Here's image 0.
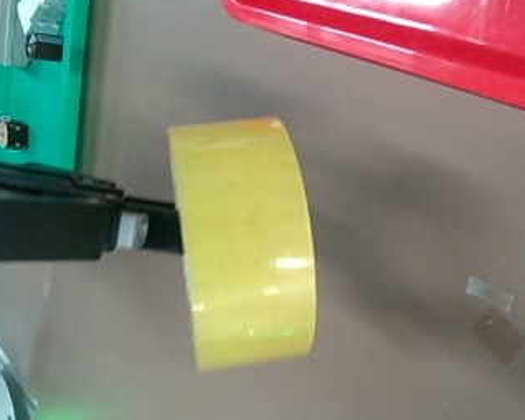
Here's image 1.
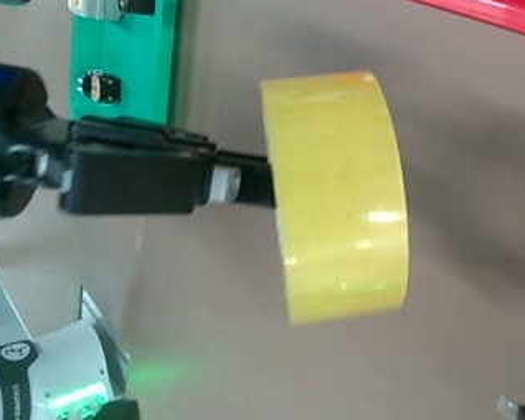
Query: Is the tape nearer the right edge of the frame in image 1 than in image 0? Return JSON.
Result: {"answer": "yes"}
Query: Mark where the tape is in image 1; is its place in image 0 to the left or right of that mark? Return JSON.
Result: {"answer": "left"}
